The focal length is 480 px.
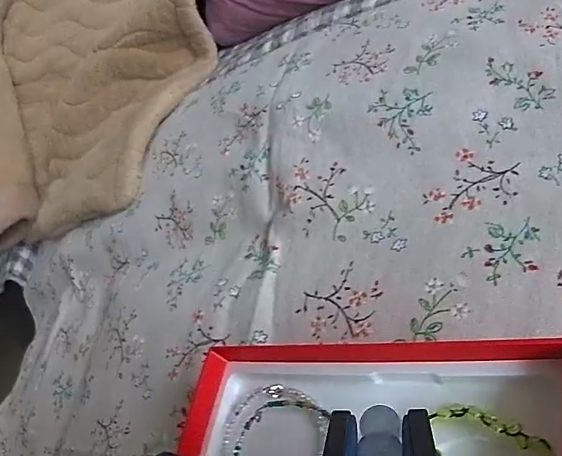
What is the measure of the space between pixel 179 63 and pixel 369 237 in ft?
1.45

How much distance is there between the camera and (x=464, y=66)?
0.30 m

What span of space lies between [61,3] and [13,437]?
0.71 m

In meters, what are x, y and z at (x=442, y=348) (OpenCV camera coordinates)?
(0.062, 0.046, 0.171)

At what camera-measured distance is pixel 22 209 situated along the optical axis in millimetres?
683

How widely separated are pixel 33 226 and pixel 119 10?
0.37 metres

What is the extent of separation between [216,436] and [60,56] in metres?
0.74

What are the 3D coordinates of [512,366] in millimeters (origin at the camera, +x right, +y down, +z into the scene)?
(86, 51, 157)

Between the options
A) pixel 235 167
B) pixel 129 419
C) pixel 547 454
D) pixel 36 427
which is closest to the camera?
pixel 547 454

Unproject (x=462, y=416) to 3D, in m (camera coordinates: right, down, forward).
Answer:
(0.068, 0.072, 0.161)

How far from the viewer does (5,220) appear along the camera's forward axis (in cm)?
66.4

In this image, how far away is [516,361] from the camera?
15.7 centimetres

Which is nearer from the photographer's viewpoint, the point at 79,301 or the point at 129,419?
the point at 129,419

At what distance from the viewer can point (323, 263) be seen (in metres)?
0.31

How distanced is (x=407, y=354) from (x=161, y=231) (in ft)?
1.07

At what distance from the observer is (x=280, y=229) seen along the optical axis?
347 millimetres

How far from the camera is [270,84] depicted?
0.42m

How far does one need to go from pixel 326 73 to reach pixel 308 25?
130 mm

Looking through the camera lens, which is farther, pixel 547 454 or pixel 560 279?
pixel 560 279

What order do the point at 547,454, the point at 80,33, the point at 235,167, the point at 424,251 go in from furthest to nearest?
1. the point at 80,33
2. the point at 235,167
3. the point at 424,251
4. the point at 547,454

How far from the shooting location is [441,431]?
0.16 metres

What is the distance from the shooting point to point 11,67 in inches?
29.95

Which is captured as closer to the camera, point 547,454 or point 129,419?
point 547,454
